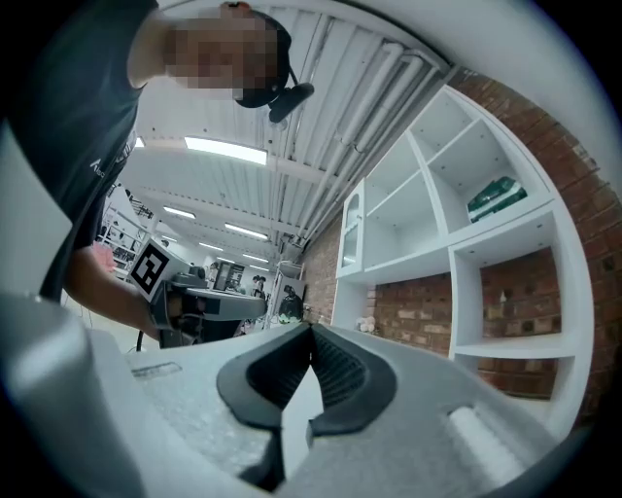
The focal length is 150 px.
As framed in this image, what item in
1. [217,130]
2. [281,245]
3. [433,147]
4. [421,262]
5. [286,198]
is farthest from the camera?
[281,245]

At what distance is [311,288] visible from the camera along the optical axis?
2732mm

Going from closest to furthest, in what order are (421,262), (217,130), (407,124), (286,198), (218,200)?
(421,262) < (407,124) < (217,130) < (286,198) < (218,200)

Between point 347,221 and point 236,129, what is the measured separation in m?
2.020

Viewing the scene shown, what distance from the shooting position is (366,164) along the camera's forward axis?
1.489 metres

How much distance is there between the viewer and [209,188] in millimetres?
2868

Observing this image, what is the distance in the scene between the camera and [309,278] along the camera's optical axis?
3.079 m

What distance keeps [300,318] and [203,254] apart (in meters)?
5.633

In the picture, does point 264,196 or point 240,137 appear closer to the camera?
point 240,137

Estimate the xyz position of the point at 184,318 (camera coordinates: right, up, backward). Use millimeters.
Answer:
(-177, -98, -155)

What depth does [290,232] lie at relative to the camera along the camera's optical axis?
3892 mm

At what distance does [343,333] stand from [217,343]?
0.247ft

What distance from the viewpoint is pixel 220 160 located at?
215.2 centimetres

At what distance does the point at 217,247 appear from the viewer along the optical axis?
16.819 feet

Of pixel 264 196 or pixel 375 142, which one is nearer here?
pixel 375 142

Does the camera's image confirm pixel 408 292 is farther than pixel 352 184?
No

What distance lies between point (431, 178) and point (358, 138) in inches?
49.35

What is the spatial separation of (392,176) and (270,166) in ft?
5.698

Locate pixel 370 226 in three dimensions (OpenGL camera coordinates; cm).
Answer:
(33.8, 12.4, -80.4)

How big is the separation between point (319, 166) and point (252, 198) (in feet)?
5.856

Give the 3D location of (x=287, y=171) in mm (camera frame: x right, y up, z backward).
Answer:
(-366, 1136, -2035)

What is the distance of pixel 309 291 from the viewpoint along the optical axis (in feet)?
9.177

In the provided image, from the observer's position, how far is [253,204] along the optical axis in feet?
10.751
